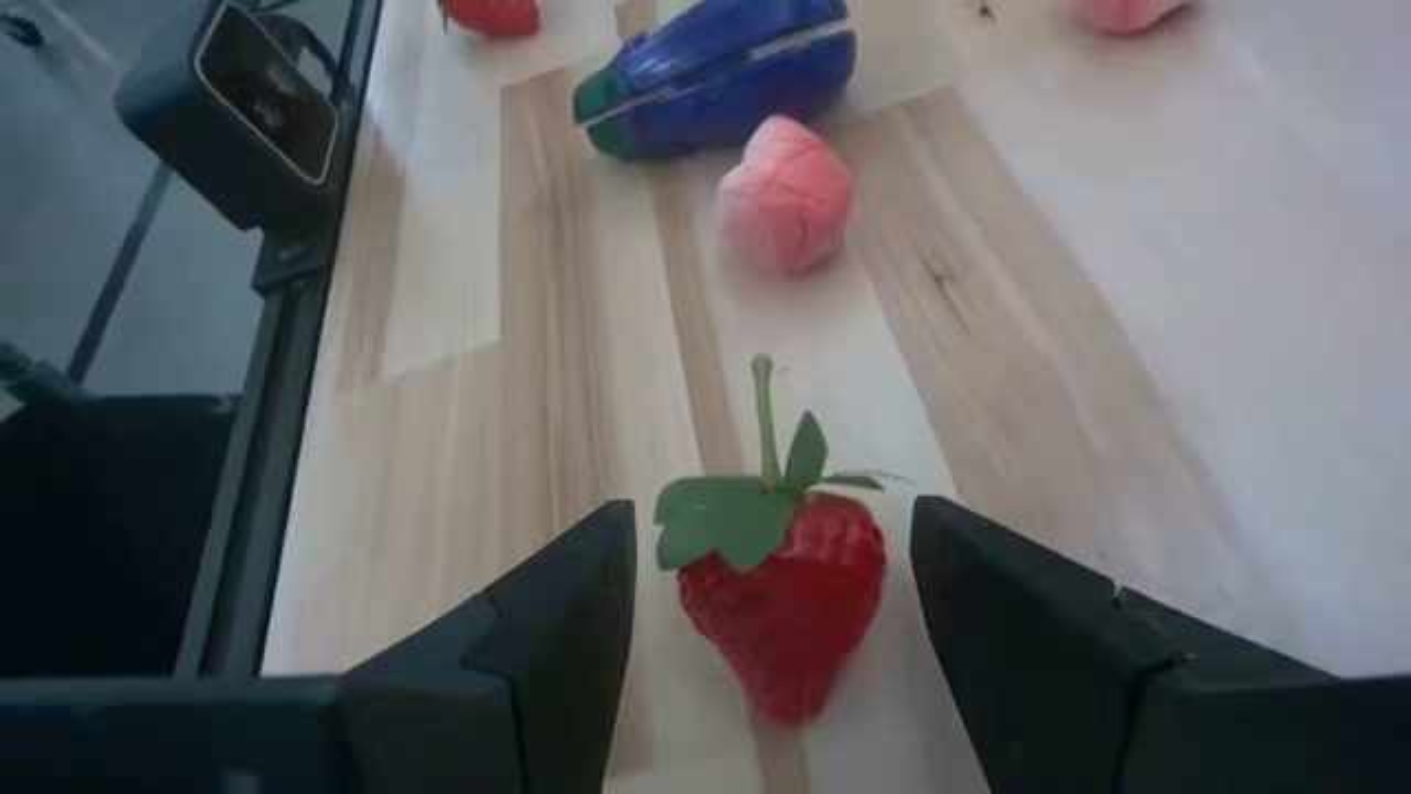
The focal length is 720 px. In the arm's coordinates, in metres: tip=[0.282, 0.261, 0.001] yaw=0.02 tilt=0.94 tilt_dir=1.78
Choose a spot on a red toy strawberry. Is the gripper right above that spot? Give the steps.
Red toy strawberry: at (777, 578)
Going straight down, the gripper lands at: (778, 523)
Offset right in the image ≈ 0.000 m
Offset up in the image ≈ -0.010 m
Image right, in the arm's axes = (cos(yaw), sin(yaw)) = (cos(0.02), sin(0.02)) = (1.000, 0.020)
Image up, in the arm's axes = (-sin(yaw), cos(yaw)) = (-0.020, 1.000)
Move = offset right × image right + offset up × image up = 0.000 × (1.000, 0.020) + (-0.010) × (-0.020, 1.000) = (0.000, -0.010) m
Goal = tip + move = (0.282, 0.261) + (0.000, -0.010) = (0.282, 0.251) m
Distance to move = √(0.000² + (-0.010)²) = 0.010 m
Lined up (within 0.02 m)? 0.010 < 0.02, so yes
